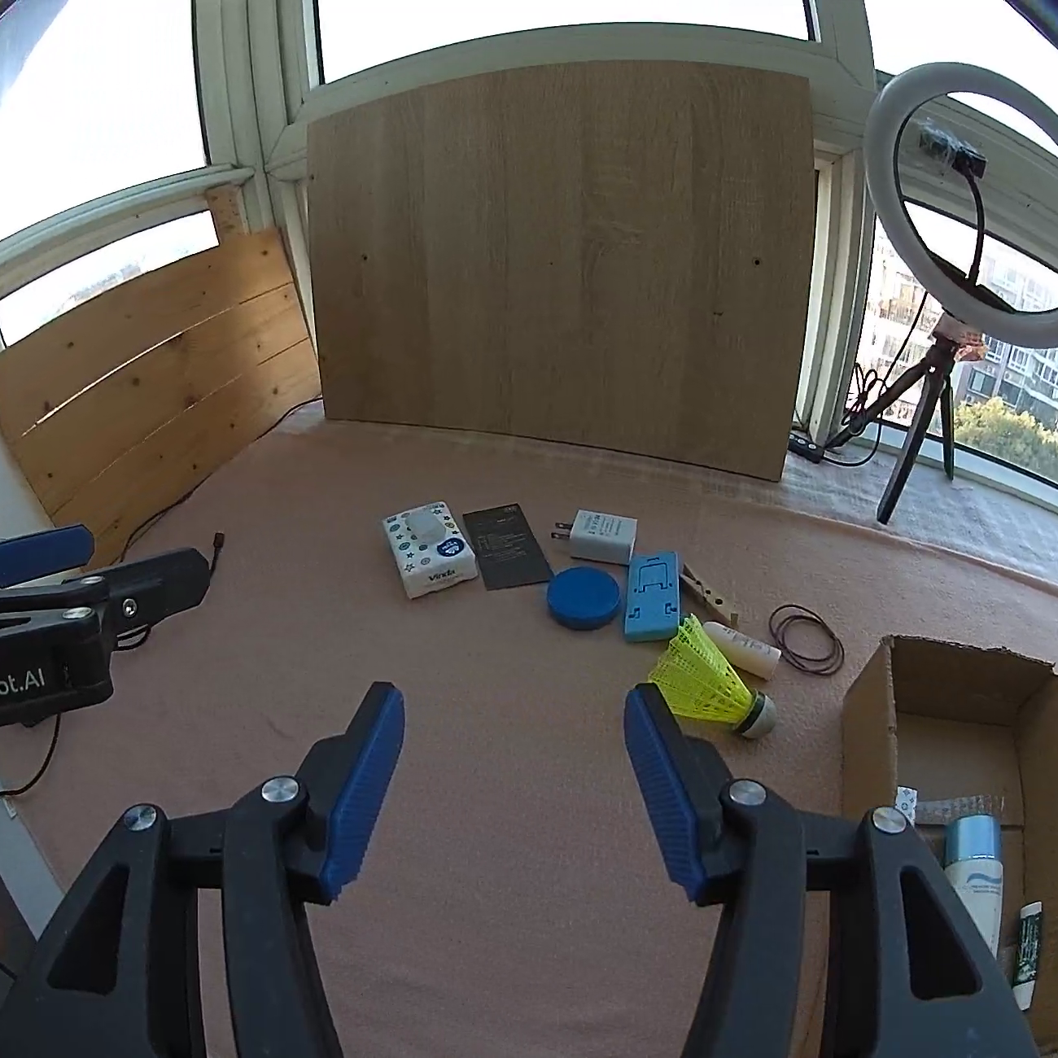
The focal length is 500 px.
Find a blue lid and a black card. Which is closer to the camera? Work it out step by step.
Blue lid: at (583, 596), depth: about 33.6 cm
Black card: at (511, 560), depth: about 38.4 cm
Compare the depths: 33.6 < 38.4
Closer to the camera: blue lid
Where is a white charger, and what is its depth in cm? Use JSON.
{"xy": [601, 538], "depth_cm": 36.3}
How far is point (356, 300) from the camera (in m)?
0.514
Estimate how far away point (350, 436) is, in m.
0.571
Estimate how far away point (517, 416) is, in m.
0.517
